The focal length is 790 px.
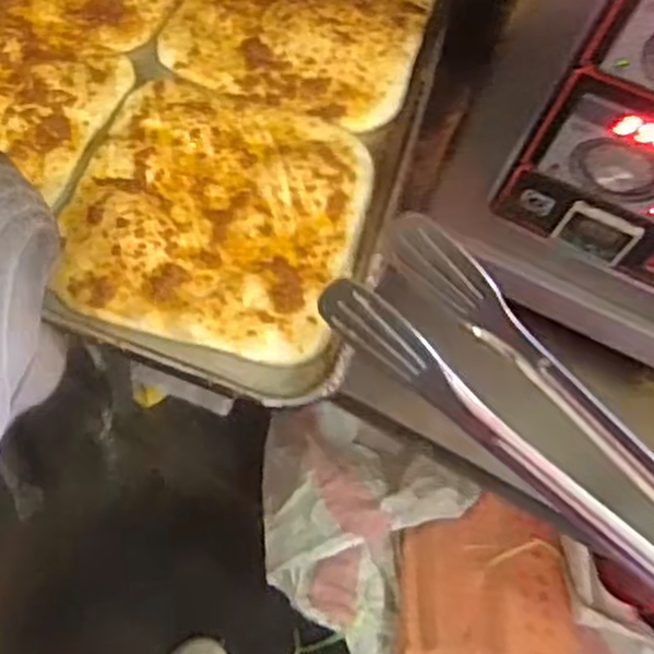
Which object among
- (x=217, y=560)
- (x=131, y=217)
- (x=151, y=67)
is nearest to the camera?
(x=131, y=217)

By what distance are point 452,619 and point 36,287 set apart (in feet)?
2.811

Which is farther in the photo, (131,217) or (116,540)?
(116,540)

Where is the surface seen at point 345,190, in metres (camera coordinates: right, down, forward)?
(0.010, -0.089, 0.522)

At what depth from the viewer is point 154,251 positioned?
0.481 metres

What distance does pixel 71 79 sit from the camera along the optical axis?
1.700ft

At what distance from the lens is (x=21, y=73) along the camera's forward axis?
524 mm

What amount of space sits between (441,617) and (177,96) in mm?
792

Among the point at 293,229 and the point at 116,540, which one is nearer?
the point at 293,229

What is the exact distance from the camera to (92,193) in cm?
48.6

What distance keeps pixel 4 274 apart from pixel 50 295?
0.109 meters

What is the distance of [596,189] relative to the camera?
24.29 inches

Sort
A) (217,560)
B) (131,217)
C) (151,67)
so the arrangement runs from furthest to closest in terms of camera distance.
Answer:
(217,560), (151,67), (131,217)

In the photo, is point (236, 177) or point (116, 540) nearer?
point (236, 177)

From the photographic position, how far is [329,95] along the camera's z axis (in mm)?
558

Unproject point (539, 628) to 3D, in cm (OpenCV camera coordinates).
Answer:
(24.1, 35.2, 117.4)

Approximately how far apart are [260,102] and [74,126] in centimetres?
13.4

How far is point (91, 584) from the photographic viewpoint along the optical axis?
4.347 ft

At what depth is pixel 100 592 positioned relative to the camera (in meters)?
1.328

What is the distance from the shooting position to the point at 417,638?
112.0 centimetres

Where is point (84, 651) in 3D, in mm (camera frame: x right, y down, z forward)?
(-385, 488, 1310)

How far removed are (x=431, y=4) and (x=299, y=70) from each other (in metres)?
0.125

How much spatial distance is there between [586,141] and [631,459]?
0.850ft
